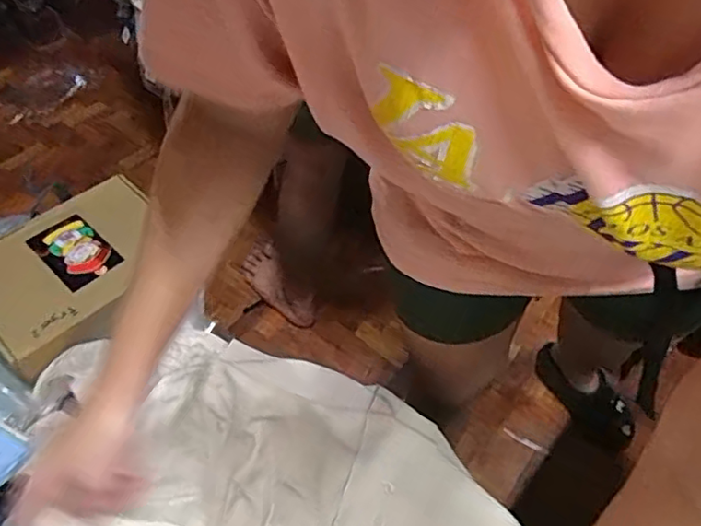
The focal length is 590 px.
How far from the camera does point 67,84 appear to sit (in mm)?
1868

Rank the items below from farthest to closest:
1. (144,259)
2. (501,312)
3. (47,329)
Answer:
(47,329) > (501,312) > (144,259)

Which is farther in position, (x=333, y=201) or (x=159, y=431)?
(x=333, y=201)

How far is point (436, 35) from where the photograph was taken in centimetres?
22.2

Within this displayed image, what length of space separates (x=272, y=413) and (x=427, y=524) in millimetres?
214

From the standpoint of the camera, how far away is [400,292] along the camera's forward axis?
1.487 metres

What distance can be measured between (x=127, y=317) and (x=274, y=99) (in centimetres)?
18.7

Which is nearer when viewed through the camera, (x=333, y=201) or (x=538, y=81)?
(x=538, y=81)

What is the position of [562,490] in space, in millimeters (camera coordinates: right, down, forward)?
(452, 481, 1297)

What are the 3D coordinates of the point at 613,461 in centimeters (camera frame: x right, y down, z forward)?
(55.3, 41.4, 127.4)

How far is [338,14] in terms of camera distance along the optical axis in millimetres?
243

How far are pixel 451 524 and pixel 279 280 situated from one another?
2.781ft

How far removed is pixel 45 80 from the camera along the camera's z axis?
1.912m

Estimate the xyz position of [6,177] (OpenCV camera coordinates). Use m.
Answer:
(-0.998, -0.252, 1.723)

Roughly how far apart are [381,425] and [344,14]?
1.693 ft

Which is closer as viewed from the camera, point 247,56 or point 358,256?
point 247,56

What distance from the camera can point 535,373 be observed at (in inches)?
52.69

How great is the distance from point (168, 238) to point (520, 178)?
26.3 centimetres

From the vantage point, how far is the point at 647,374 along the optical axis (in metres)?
0.523

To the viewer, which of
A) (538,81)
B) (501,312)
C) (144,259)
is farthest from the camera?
(501,312)

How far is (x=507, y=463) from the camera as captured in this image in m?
1.247

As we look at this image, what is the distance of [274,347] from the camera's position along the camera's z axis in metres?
1.406

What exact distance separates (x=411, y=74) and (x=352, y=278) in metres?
1.247
